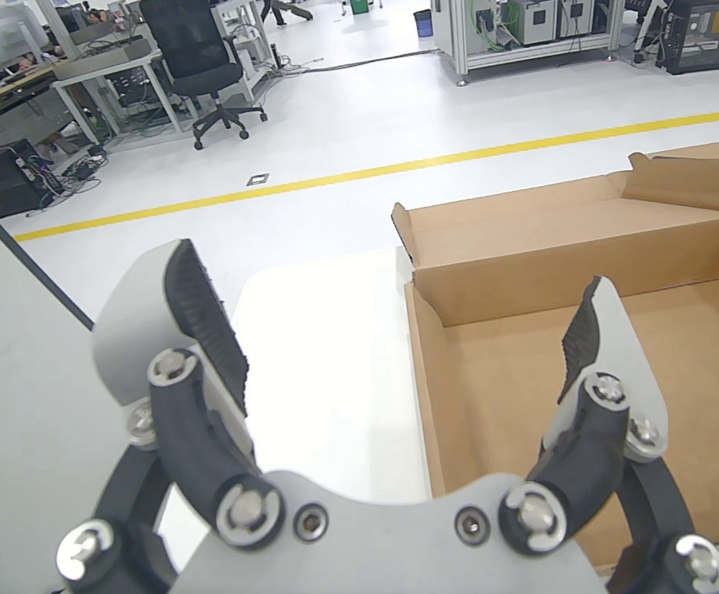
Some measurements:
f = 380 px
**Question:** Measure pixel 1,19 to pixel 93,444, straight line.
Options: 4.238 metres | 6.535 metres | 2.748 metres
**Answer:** 4.238 metres

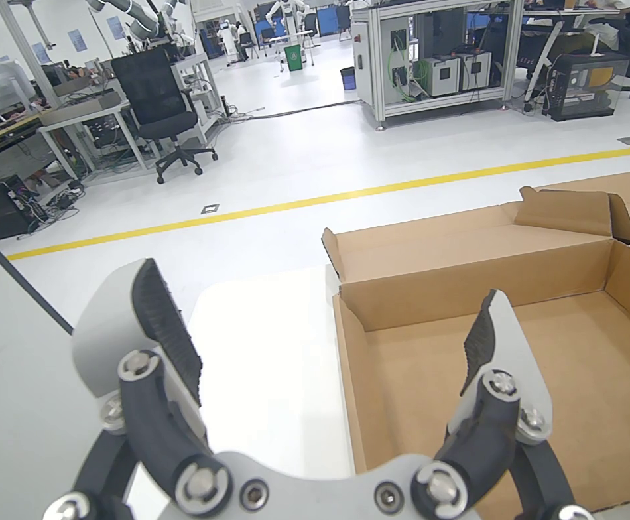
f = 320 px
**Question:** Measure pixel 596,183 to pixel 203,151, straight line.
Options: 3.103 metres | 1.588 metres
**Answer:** 3.103 metres

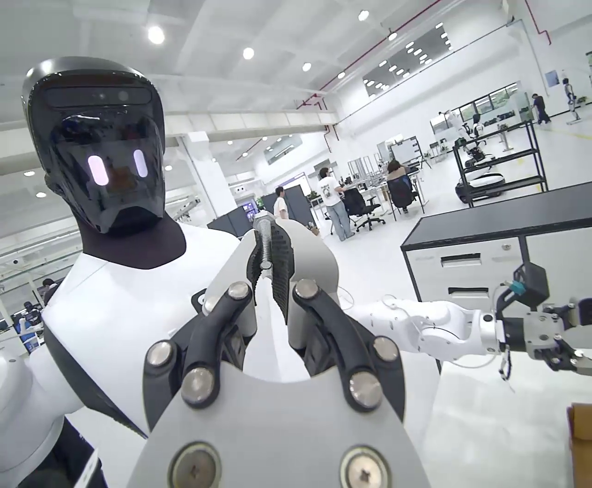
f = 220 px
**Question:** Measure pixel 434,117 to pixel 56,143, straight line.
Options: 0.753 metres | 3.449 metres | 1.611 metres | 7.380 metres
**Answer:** 7.380 metres

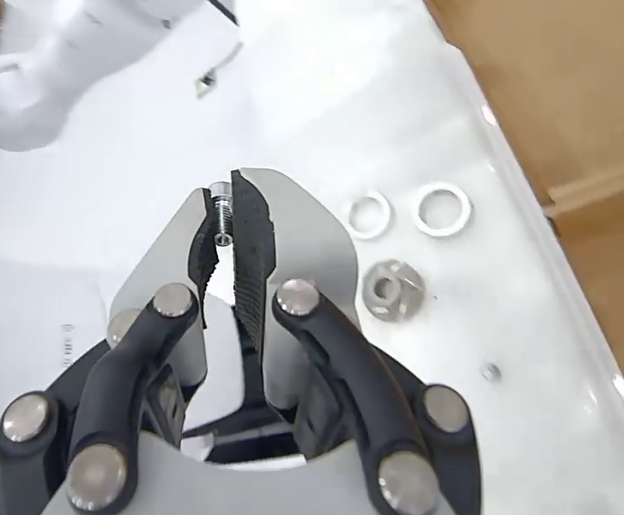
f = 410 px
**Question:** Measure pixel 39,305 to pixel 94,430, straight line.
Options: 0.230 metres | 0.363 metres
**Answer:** 0.363 metres

